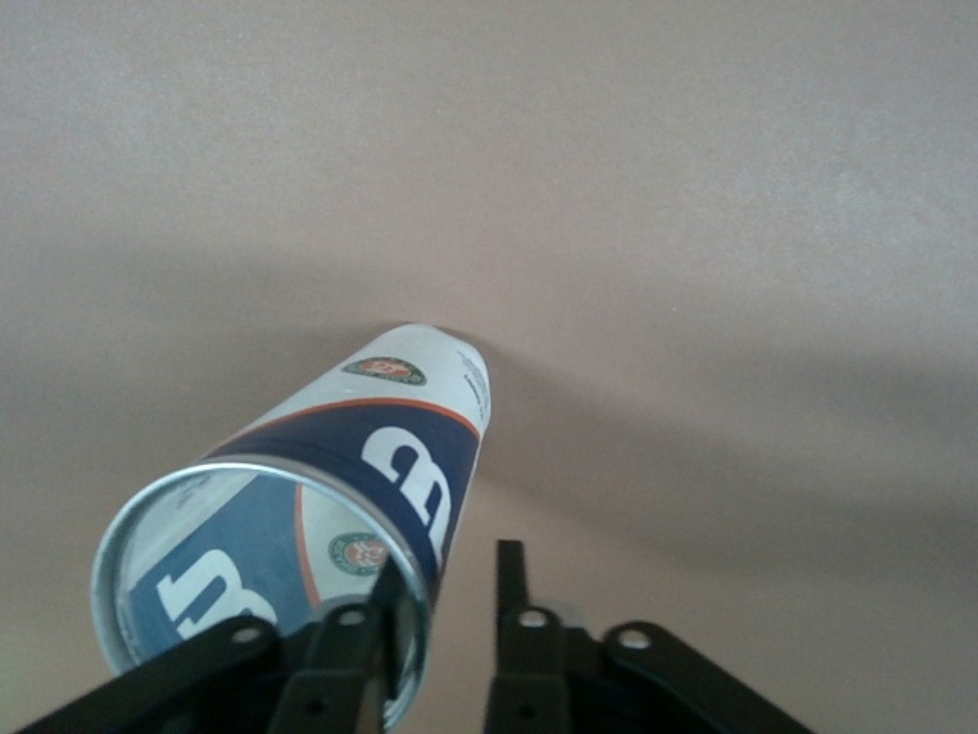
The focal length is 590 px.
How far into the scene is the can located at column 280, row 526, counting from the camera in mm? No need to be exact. Approximately 181mm.
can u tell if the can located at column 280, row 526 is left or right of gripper Left.
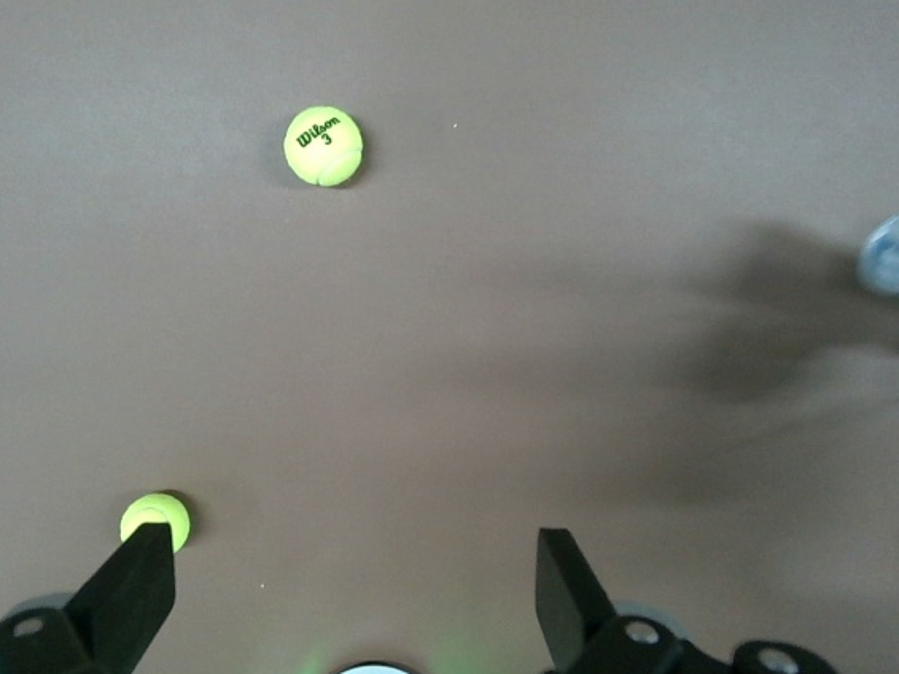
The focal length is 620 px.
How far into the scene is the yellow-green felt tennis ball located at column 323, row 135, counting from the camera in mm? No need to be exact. Approximately 524mm.
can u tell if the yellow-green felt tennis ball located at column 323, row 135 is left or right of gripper Left.
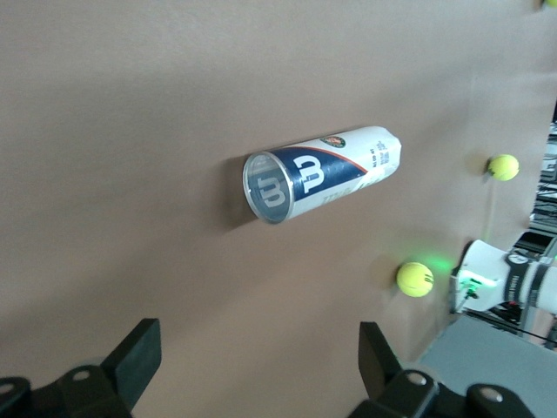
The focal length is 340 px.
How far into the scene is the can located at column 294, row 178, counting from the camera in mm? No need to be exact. Approximately 319mm.
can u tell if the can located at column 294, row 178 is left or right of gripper Right.
